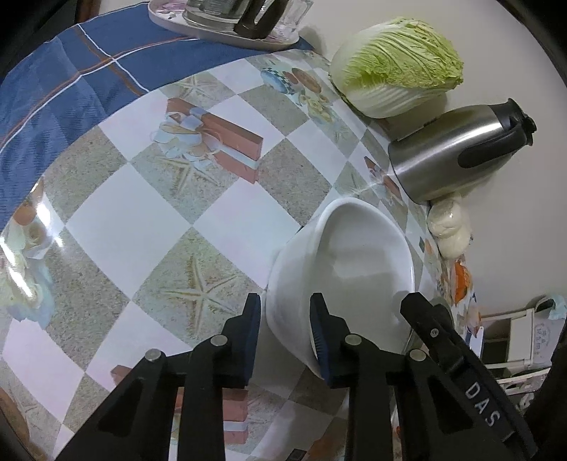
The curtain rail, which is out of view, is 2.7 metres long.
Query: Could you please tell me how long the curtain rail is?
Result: The curtain rail is 2.7 metres long.
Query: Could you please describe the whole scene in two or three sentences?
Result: A table with a checked cloth decorated with starfish holds a white bowl, with a black gripper in front of it. Near the wall are a leafy pale green cabbage and a metallic jug with a black handle. A blue striped cloth and part of a tray with a glass item on it can be seen in the upper left.
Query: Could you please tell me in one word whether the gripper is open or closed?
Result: Open
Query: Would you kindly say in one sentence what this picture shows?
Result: A black gripper is reaching towards a white bowl on a table covered with a checked, seaside-patterned tablecloth.
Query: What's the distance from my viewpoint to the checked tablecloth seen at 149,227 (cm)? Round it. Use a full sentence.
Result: In this image, the depth of the checked tablecloth seen at 149,227 is roughly 12 cm.
